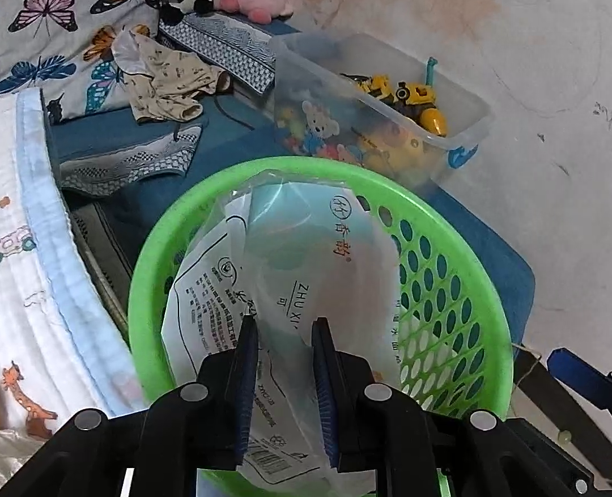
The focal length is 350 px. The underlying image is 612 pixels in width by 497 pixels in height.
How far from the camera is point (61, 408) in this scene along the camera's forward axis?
140 millimetres

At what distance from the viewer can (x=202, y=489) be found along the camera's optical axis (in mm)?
136

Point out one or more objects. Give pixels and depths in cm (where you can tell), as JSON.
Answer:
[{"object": "green mesh basket", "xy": [471, 353]}, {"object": "white plastic wrapper bag", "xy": [289, 268], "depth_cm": 11.4}]

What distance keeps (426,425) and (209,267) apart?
0.094 meters

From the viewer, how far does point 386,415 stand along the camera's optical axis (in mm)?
71

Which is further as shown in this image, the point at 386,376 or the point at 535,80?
the point at 535,80

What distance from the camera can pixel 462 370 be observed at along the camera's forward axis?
0.256 metres

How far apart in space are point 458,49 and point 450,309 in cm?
64.8

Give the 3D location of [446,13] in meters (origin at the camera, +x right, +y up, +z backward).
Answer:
(0.326, 0.521, -0.609)

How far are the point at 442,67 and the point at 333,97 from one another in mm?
314

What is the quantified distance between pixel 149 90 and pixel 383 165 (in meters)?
0.624

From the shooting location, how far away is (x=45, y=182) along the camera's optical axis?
22.7 cm

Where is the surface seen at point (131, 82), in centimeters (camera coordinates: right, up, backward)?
(-45.7, 44.0, -76.5)

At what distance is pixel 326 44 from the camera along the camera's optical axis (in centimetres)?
76.5

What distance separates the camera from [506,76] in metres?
0.598

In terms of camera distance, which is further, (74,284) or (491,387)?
(491,387)

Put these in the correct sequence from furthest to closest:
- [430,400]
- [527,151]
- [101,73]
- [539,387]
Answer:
1. [539,387]
2. [101,73]
3. [527,151]
4. [430,400]

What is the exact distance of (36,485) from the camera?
0.127ft
